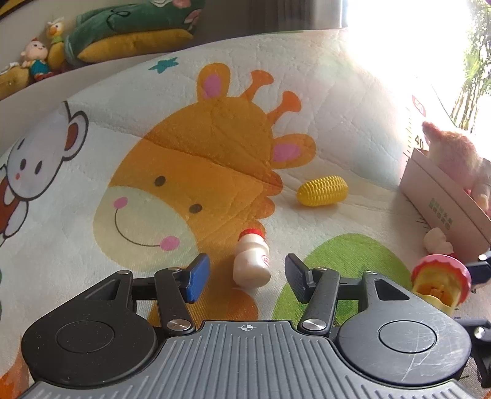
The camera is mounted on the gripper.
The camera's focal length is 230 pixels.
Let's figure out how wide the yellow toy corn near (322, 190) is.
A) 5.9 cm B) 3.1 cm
B
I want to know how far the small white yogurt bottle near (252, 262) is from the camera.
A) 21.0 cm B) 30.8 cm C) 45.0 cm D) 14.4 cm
D
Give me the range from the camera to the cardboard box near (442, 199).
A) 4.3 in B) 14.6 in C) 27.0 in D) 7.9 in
D
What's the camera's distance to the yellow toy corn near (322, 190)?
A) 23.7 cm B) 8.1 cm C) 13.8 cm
A
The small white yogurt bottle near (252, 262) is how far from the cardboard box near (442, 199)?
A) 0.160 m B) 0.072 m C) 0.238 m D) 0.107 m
C
